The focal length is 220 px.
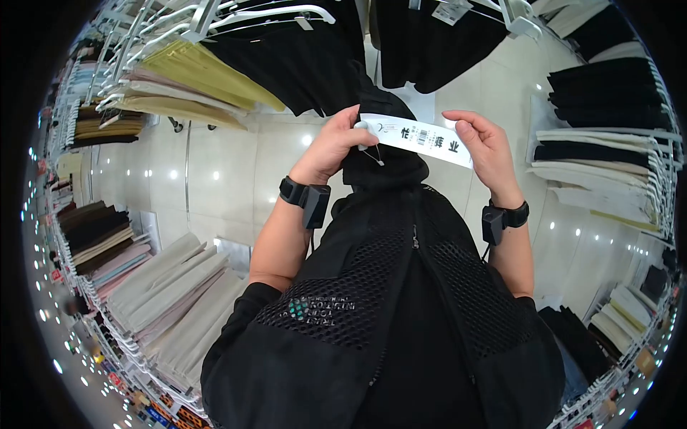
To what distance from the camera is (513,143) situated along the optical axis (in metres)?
1.246

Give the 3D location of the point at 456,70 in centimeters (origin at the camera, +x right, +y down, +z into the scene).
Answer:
(39.2, -59.5, 66.1)

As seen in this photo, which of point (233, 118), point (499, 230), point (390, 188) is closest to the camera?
point (499, 230)

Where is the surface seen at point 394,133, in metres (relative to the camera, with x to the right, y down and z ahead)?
(0.053, -0.125, 0.297)

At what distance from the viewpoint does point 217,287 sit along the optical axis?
3.741ft

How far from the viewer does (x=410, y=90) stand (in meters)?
1.246

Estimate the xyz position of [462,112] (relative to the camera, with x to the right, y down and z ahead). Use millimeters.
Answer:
(144, -147, 250)

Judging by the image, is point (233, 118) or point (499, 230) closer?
point (499, 230)

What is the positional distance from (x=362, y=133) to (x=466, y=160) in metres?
0.152

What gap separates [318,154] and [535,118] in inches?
70.58

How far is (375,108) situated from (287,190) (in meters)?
0.180

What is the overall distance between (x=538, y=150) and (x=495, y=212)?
1454 millimetres

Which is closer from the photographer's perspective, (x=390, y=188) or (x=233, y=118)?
(x=390, y=188)

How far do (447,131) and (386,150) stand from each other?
102mm

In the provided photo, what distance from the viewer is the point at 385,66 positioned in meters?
0.760

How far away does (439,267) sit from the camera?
0.792 feet

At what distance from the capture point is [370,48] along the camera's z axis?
905 millimetres

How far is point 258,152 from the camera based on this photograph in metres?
1.441

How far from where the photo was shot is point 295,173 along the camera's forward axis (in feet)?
1.053

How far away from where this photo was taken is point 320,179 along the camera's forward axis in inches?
13.23

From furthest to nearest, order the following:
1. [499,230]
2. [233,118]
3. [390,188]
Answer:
[233,118], [390,188], [499,230]

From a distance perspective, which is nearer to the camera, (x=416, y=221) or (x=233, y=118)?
(x=416, y=221)

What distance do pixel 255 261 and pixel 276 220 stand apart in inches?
3.53
